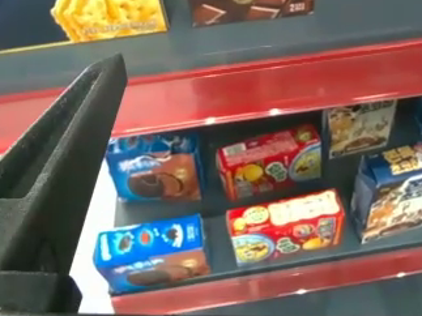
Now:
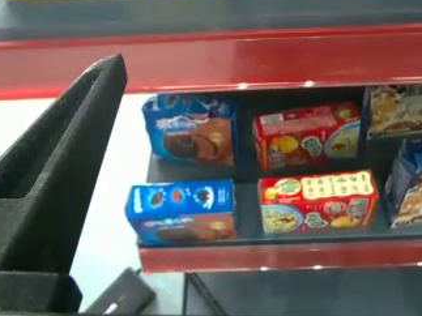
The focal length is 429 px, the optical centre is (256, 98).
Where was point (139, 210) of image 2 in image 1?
[107, 258]
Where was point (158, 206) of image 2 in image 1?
[127, 251]
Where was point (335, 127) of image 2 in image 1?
[296, 150]
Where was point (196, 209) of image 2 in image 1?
[166, 249]
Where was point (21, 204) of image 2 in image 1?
on the gripper
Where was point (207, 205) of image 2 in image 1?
[176, 244]
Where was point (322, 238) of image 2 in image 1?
[297, 262]
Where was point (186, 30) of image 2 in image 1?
[133, 74]
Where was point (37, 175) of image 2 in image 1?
on the gripper
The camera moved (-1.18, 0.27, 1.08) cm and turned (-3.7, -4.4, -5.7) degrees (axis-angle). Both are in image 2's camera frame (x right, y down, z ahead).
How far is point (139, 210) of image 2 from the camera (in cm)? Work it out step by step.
In image 1: (107, 258)
Lens distortion: small
With the camera's turn undone = (107, 258) rotated by (3.7, 4.4, 5.7) degrees = (133, 211)
Parallax in x = 133 - 139 = -6 px, too small to triangulate
Depth ~ 53.6 cm
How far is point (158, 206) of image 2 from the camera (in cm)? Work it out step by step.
In image 1: (127, 251)
Lens distortion: small
With the camera's turn undone = (127, 251) rotated by (3.7, 4.4, 5.7) degrees = (152, 206)
Parallax in x = 152 - 158 = -6 px, too small to triangulate
Depth ~ 53.8 cm
